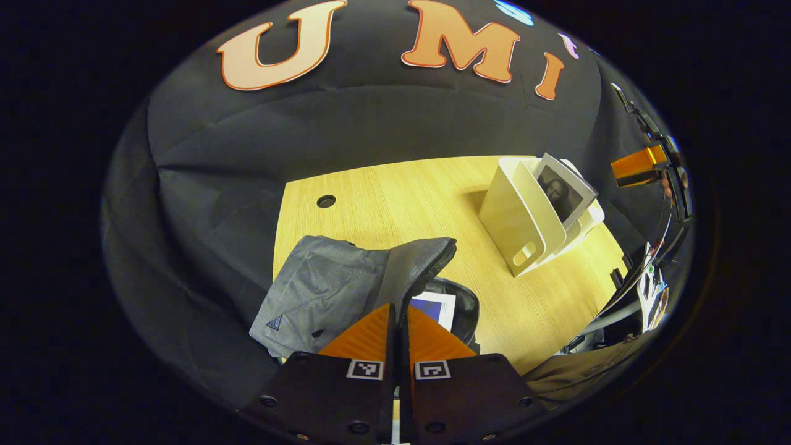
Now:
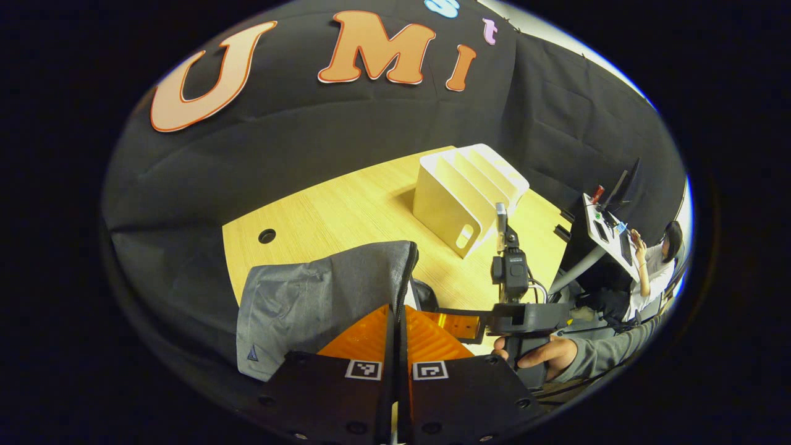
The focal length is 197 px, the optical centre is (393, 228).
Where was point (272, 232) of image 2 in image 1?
[332, 199]
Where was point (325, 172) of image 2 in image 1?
[401, 154]
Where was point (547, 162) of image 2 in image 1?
[620, 197]
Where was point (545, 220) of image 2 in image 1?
[606, 260]
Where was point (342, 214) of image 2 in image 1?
[406, 198]
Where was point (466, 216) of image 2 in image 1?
[532, 233]
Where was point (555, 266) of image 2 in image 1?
[597, 309]
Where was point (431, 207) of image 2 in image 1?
[498, 214]
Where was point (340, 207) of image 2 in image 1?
[407, 191]
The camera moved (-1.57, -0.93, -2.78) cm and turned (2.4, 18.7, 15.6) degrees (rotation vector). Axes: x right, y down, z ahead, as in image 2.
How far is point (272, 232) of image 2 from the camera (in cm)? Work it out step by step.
In image 1: (332, 199)
Lens distortion: too large to triangulate
Estimated depth: about 50.7 cm
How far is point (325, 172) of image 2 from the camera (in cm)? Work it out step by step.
In image 1: (401, 154)
Lens distortion: too large to triangulate
Estimated depth: about 64.4 cm
